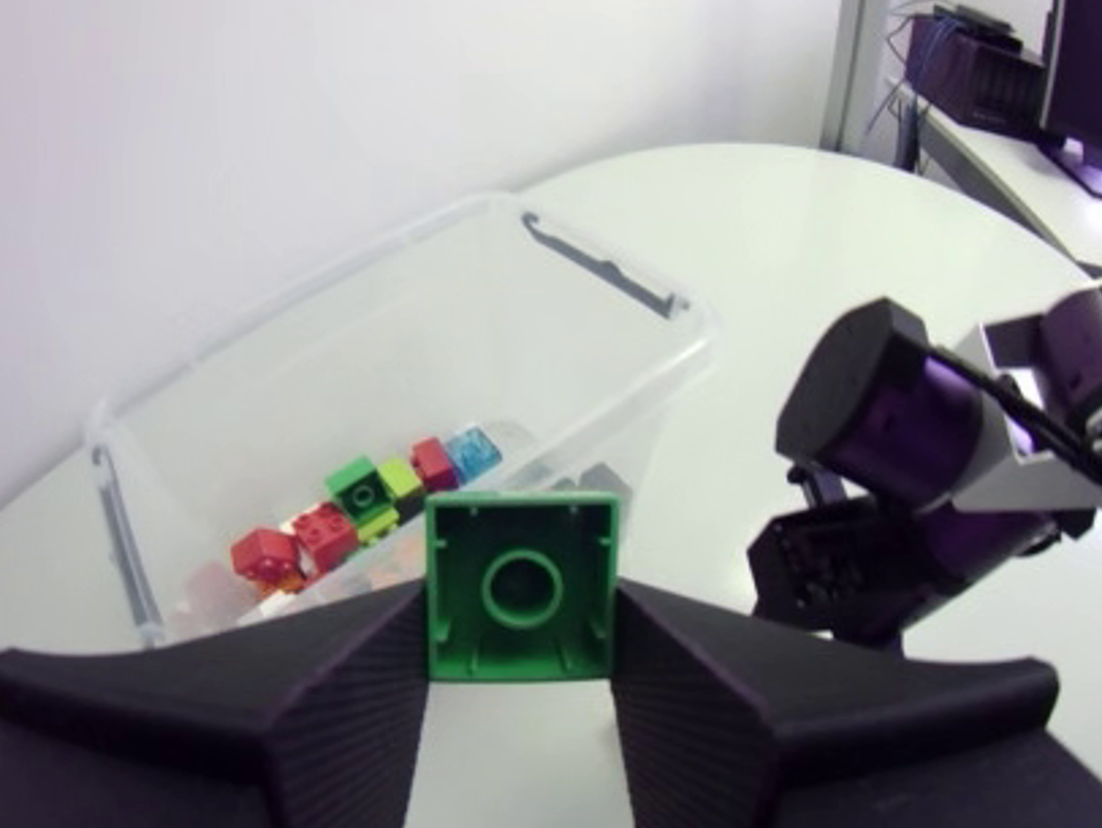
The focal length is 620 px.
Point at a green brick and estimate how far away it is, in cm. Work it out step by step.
Pixel: (525, 544)
Endpoints: (522, 495), (522, 680)
Size in pixels = 680 - 495 = 185 px
Physical size ≈ 3.2 cm
Distance from the camera = focal length * physical size / size in pixels = 620 * 3.2 / 185 = 10.7 cm
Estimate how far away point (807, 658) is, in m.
0.056
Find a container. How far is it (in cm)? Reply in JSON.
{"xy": [487, 324], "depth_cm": 41.1}
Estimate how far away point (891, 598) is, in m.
0.201
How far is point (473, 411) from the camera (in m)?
0.455
